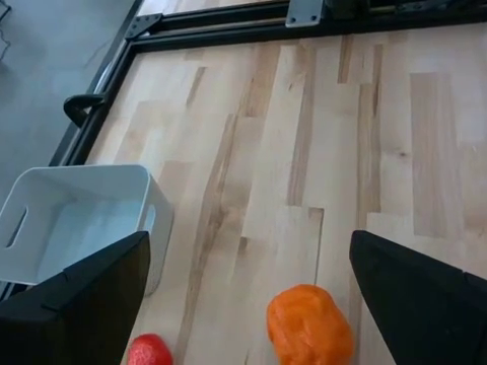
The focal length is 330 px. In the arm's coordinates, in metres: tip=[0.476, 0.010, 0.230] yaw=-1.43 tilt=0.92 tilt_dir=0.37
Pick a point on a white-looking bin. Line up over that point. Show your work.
White-looking bin: pixel (75, 207)
Going straight down, the gripper lands at: (301, 322)
Gap right in the picture ~ -0.297 m
Gap up in the picture ~ 0.172 m
Picture right, in the arm's axes = (cos(yaw), sin(yaw)) = (cos(-1.43), sin(-1.43)) = (0.140, -0.990)
Picture up, in the arm's axes = (-sin(yaw), cos(yaw)) = (0.990, 0.140)
Move = gap right * picture right + gap up * picture up = -0.297 * (0.140, -0.990) + 0.172 * (0.990, 0.140) = (0.129, 0.318) m
Target = tip + move = (0.476, 0.010) + (0.129, 0.318) = (0.605, 0.328) m
Length of the move = sqrt(0.129**2 + 0.318**2) = 0.343 m
Lined up before moving (within 0.02 m)? 0.343 >= 0.02, so no
